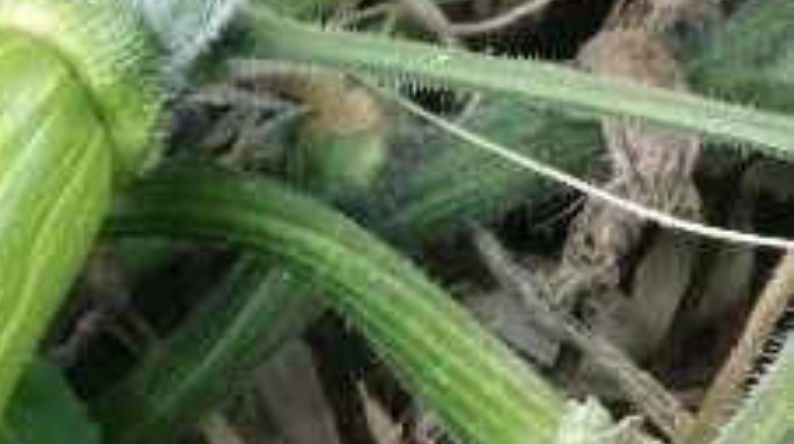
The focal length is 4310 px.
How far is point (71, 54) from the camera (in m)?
0.622
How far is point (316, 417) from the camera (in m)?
0.708
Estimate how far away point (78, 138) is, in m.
0.618
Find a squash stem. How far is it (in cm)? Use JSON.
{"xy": [365, 302], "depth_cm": 63.8}
